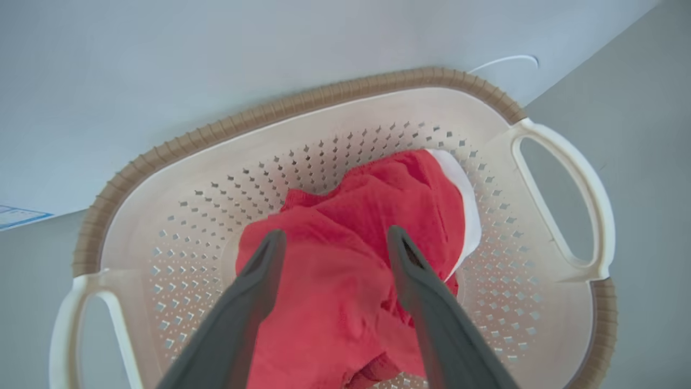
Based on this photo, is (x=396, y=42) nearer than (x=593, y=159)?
Yes

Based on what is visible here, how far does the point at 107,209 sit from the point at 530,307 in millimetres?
275

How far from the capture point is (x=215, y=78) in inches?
4.93

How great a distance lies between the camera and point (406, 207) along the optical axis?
0.166 m

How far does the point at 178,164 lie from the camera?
158 mm

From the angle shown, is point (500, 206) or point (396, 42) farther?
point (500, 206)

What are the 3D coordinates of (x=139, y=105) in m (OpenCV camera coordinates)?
(-0.099, -0.041, 0.126)

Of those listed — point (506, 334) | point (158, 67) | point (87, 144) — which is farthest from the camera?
point (506, 334)

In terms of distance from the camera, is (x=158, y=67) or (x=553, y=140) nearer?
(x=158, y=67)

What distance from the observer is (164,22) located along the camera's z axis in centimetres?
9.1

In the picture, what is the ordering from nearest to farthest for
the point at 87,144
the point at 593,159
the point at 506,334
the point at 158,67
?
the point at 158,67 → the point at 87,144 → the point at 506,334 → the point at 593,159

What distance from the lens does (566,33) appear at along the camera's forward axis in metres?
0.173

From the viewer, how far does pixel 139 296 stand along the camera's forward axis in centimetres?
15.8

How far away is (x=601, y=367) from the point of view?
0.456 feet

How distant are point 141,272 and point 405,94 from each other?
20.3 centimetres

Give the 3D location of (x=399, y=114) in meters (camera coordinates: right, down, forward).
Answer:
(0.040, -0.052, 0.186)

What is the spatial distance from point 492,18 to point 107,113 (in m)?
0.203

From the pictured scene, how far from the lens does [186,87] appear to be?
0.125m

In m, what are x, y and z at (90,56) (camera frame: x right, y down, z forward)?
(-0.092, -0.049, 0.093)

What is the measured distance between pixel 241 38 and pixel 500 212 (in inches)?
7.81

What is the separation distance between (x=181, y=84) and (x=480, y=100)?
0.174 m

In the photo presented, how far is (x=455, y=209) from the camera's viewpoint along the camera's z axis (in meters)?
0.180

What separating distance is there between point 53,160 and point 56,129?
1.41 inches
